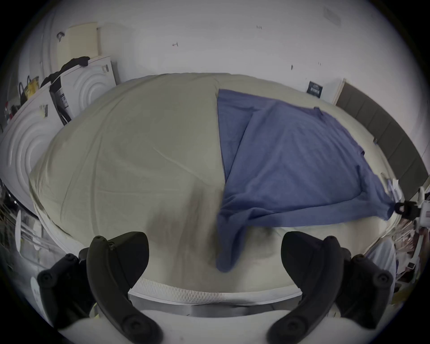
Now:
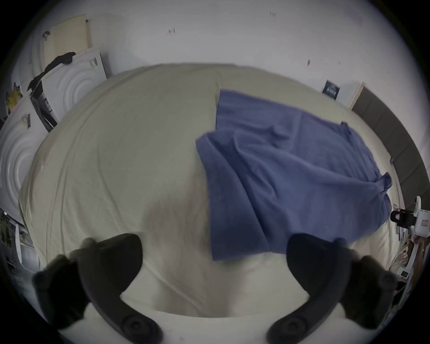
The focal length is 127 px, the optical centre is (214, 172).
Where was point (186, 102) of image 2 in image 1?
[196, 94]
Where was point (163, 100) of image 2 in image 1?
[180, 93]
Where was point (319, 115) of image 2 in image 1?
[291, 102]
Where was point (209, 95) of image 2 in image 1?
[210, 90]
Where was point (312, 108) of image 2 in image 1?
[286, 98]
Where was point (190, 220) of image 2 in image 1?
[203, 134]
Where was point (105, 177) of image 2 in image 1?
[145, 124]
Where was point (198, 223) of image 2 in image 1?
[207, 135]
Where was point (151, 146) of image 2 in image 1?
[177, 111]
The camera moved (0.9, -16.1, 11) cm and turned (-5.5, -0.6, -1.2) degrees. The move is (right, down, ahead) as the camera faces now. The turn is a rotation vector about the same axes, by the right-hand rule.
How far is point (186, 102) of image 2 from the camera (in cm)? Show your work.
Same point in image 1: (196, 94)
Lens distortion: too large to triangulate
Estimated depth ≈ 26.6 cm
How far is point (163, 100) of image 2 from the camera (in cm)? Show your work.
Same point in image 1: (180, 93)
Lens distortion: too large to triangulate
Estimated depth ≈ 27.5 cm
